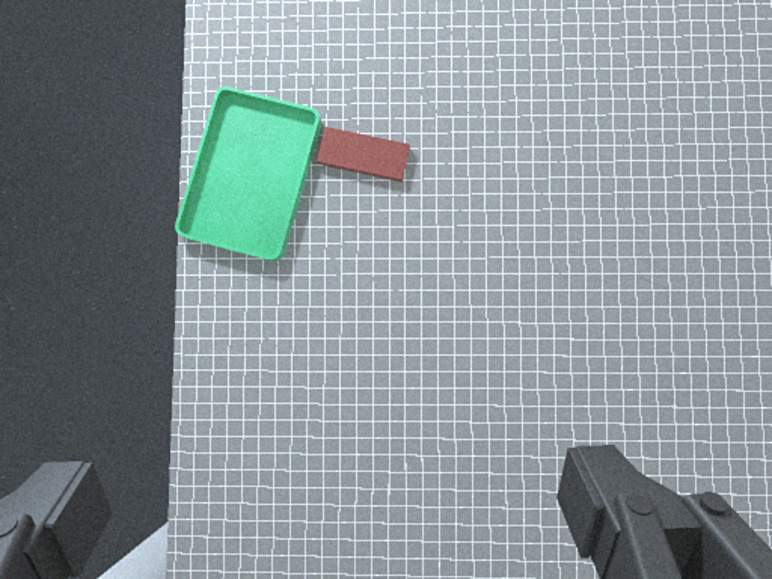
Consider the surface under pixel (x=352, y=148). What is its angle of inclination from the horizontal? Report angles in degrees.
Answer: 0 deg.
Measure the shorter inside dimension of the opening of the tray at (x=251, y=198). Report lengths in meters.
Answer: 0.087 meters.
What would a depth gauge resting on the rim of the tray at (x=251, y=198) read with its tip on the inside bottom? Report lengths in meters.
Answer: 0.009 meters.
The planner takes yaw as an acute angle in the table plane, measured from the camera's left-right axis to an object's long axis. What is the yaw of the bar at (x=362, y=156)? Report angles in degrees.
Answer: 13 deg.
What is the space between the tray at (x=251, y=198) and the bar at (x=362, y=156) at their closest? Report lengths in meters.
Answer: 0.006 meters.
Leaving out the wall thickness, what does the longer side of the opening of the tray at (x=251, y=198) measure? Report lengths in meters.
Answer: 0.128 meters.
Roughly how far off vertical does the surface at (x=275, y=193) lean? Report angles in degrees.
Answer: 90 deg.
